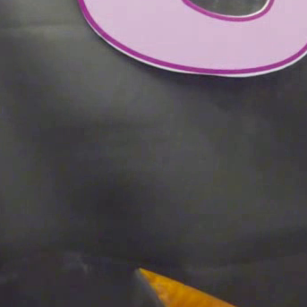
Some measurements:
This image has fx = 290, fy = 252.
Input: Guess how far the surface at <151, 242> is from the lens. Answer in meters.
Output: 0.32 m from the camera.
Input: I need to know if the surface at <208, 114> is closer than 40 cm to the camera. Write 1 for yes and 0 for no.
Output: 1
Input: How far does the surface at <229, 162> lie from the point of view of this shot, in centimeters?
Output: 31 cm.
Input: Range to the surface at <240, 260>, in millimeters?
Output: Depth: 354 mm.
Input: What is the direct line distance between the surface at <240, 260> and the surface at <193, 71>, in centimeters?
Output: Straight line: 27 cm.
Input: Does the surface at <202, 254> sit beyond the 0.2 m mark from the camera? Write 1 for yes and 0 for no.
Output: 1
